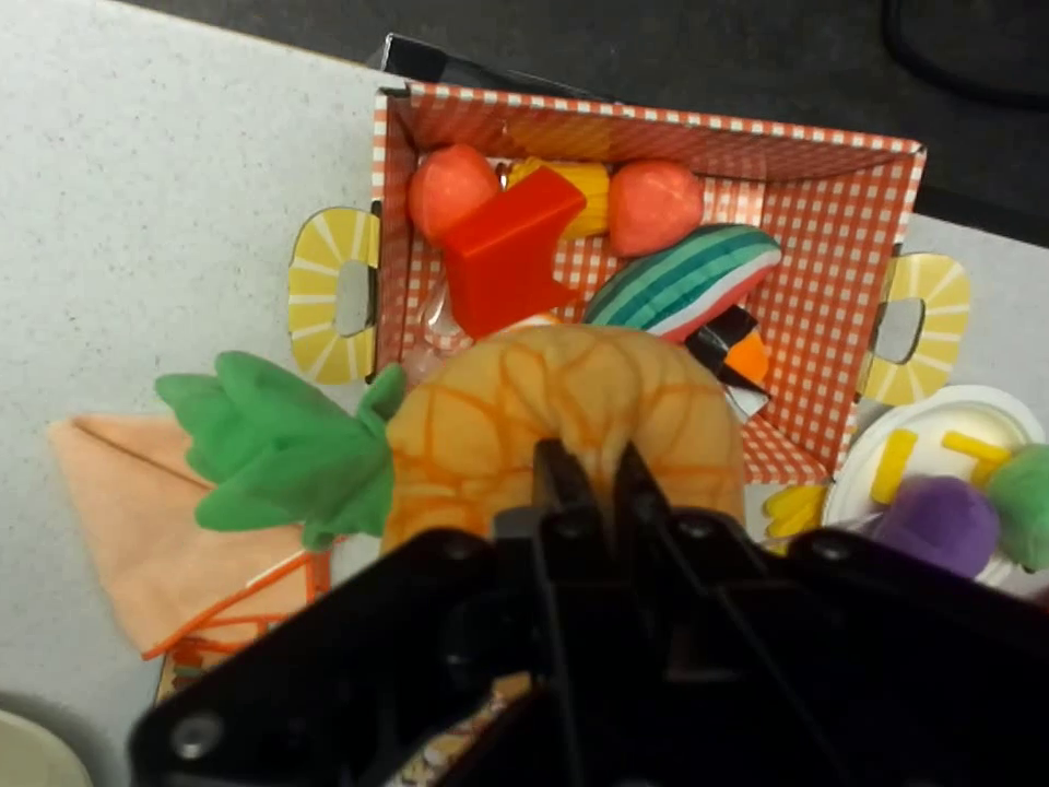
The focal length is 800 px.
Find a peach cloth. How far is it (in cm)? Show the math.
Location: (183, 575)
Edges: (150, 416), (221, 616)
Span in pixels = sqrt((221 - 150)^2 + (616 - 416)^2) = 212 px
Actual span ≈ 12.5 cm
Distance from the camera = focal length * actual span / span in pixels = 800 * 12.5 / 212 = 47.2 cm
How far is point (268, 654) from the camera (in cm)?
9.8
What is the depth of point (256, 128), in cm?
42.4
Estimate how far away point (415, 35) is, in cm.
123.5
